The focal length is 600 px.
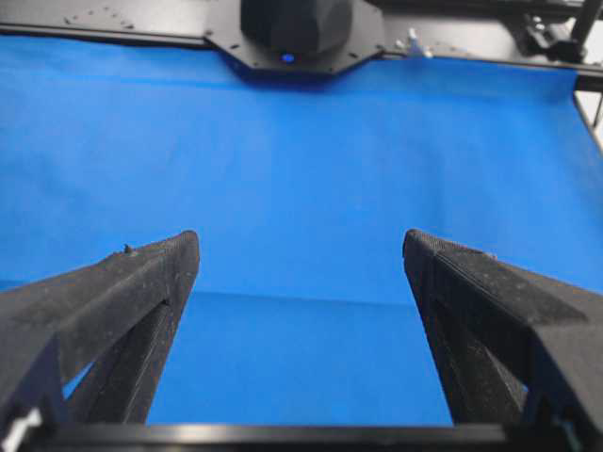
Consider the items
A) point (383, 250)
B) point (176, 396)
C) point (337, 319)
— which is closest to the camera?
point (176, 396)

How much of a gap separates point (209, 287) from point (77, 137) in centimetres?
21.4

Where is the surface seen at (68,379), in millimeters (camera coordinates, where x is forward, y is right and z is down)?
(95, -35, 25)

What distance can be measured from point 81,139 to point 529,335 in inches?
20.60

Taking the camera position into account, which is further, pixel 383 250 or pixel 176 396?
pixel 383 250

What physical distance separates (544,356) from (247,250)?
39.6 centimetres

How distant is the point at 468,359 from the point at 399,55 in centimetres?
58.2

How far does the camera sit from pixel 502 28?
749 mm

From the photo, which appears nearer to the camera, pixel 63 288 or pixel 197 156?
pixel 63 288

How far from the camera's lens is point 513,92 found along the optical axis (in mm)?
642

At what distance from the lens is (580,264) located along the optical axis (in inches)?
19.38

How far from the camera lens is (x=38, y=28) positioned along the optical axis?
0.657 metres

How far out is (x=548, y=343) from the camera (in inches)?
3.48

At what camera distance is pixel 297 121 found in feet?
1.932

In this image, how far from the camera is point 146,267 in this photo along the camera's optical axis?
12.8cm

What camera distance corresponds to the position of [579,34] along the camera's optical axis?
719 mm

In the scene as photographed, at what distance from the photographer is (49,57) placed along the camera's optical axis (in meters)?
0.631

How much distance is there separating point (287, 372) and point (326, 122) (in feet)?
0.899

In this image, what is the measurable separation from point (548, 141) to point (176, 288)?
1.781 feet

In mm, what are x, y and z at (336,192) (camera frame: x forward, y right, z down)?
(528, 40, -26)

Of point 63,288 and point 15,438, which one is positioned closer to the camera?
point 15,438

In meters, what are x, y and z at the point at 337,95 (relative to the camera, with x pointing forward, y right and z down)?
(0.623, 0.049, -0.132)

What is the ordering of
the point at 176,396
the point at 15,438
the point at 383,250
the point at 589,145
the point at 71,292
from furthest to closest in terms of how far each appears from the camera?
1. the point at 589,145
2. the point at 383,250
3. the point at 176,396
4. the point at 71,292
5. the point at 15,438
